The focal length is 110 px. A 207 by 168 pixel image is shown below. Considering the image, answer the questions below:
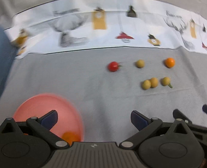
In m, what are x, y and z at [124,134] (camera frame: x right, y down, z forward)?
(0.050, 0.118, 0.240)

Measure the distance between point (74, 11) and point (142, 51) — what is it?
340 mm

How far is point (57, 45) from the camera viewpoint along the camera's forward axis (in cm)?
41.0

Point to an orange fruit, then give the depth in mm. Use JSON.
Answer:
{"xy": [70, 136], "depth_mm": 206}

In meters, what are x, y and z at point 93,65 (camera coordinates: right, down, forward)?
(-0.031, -0.060, 0.361)

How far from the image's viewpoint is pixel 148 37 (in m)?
0.46

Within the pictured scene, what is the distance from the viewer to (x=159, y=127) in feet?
0.27

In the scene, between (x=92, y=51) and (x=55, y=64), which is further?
(x=92, y=51)

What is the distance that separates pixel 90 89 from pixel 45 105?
131 millimetres

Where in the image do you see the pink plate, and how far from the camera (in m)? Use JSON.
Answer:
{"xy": [41, 104], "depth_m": 0.262}

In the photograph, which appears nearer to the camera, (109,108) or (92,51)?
(109,108)

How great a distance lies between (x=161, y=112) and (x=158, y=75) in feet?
0.43

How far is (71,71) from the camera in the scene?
1.132ft

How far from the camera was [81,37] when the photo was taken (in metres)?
0.44

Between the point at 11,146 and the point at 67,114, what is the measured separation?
21.8cm

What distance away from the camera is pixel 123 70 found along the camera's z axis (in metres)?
0.35

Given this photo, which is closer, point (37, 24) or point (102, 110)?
point (102, 110)

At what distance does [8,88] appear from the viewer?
0.27m

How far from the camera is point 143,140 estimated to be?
6.5 cm
